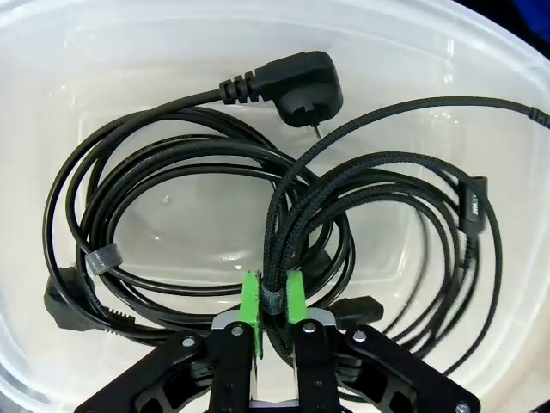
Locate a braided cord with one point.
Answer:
[387,185]

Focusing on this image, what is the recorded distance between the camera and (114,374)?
9.97 inches

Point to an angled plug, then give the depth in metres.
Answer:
[296,83], 0.146 metres

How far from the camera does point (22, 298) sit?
217 mm

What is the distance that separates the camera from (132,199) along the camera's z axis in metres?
0.172

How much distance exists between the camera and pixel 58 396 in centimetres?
25.8

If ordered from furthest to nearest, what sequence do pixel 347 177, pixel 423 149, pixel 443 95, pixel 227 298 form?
pixel 227 298, pixel 423 149, pixel 443 95, pixel 347 177

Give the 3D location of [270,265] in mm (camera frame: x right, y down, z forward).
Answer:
(-2, 24, 141)

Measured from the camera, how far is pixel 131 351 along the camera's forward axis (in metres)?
0.244

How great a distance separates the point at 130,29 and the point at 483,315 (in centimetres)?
38.8

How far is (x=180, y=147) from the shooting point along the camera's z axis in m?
0.166

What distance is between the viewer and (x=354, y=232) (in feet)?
0.727

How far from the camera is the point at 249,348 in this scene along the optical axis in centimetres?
9.7

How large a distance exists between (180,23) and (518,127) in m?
0.237

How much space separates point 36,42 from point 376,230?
0.906ft

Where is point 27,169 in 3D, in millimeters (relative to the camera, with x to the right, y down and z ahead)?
(-172, -30, 167)

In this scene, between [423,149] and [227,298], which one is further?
[227,298]

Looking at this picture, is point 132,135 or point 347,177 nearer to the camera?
point 347,177

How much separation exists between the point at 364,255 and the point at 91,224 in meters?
0.190
